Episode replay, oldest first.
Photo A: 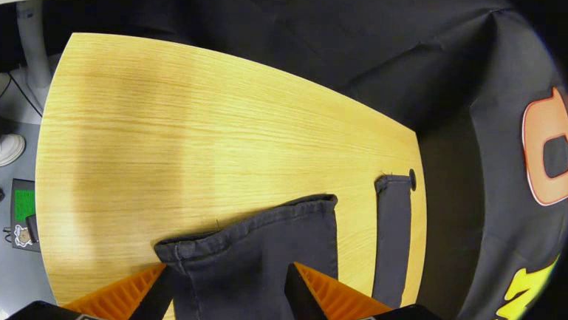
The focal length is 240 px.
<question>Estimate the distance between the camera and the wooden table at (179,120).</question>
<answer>16.2 cm.</answer>
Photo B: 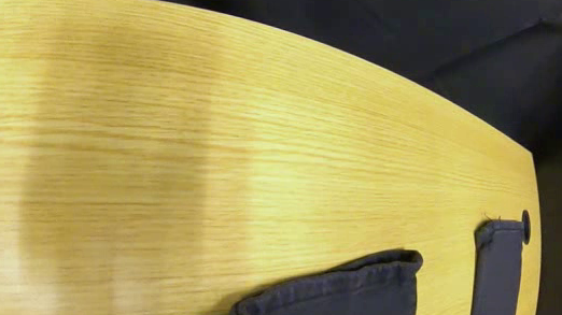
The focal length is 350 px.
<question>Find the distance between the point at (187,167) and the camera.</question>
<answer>14.9 cm.</answer>
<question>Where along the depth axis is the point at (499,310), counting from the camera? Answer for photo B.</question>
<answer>33.9 cm.</answer>
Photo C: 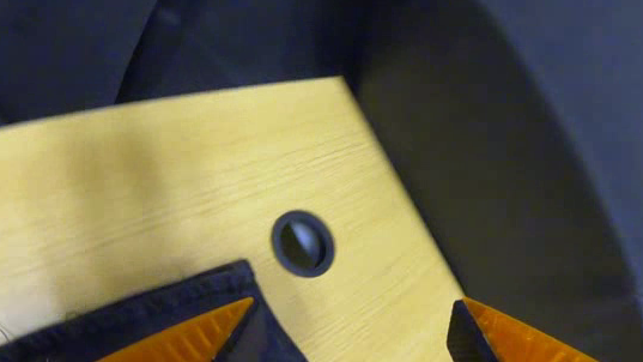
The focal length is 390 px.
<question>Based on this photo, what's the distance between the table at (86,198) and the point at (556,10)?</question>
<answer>38.4 cm.</answer>
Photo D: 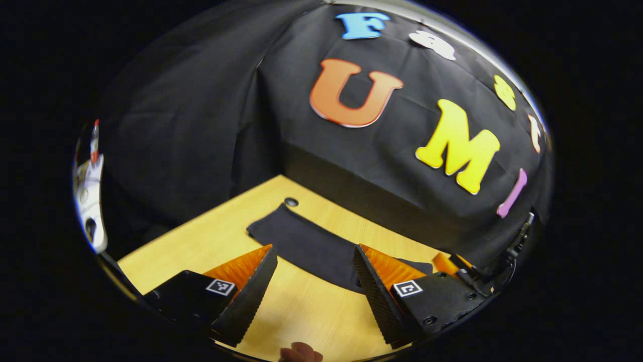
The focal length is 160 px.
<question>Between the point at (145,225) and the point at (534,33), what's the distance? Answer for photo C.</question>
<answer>34.0 cm.</answer>
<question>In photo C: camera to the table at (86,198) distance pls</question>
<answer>24.1 cm.</answer>
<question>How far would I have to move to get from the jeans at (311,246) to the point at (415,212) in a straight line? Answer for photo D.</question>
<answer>45.6 cm.</answer>
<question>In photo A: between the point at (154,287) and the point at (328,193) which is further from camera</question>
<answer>The point at (328,193).</answer>
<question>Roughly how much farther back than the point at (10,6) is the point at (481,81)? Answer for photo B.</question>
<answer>55.5 cm.</answer>
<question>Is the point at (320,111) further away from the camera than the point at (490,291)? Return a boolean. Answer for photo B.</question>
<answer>False</answer>
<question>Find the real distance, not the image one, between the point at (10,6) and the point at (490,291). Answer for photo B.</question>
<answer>49.2 cm.</answer>
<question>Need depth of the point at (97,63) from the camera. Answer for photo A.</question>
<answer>11.9 cm.</answer>
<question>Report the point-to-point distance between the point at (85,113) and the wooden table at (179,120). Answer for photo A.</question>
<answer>7.1 cm.</answer>
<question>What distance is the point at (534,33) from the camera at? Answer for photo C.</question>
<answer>24.4 cm.</answer>
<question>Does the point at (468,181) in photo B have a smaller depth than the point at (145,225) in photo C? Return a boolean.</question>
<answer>False</answer>
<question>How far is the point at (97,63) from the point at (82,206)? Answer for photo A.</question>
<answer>11.8 cm.</answer>
